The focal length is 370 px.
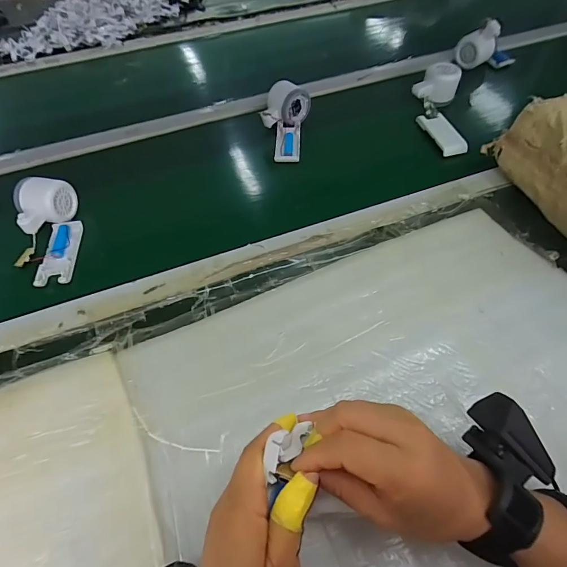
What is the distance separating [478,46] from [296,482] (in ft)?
2.63

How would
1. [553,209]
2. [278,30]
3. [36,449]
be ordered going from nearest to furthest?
[36,449], [553,209], [278,30]

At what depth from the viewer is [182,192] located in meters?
0.63

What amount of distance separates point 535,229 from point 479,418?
332 mm

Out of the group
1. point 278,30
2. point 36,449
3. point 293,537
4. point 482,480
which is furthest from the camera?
point 278,30

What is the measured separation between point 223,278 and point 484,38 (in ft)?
2.19

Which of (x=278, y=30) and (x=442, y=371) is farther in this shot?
(x=278, y=30)

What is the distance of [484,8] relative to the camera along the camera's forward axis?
3.534 ft

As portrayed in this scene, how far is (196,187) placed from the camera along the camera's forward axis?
629 mm

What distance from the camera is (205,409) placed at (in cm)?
36.3

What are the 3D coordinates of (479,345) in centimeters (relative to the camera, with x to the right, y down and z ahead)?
(20.5, 6.5, 38.2)

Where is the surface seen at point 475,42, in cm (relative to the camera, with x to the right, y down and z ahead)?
(35.4, -44.5, 67.2)

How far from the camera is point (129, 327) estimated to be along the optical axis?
0.42 m

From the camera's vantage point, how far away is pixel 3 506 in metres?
0.31

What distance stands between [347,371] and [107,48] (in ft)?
2.88

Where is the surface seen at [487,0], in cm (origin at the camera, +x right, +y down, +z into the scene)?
(59.2, -82.4, 106.2)

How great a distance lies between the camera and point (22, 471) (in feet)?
1.05

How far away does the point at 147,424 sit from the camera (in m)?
0.35

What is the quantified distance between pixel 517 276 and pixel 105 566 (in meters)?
0.49

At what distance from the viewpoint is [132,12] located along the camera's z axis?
868 mm

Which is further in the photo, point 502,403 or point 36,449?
point 36,449

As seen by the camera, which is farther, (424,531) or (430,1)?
(430,1)

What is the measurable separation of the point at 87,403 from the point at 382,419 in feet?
0.94
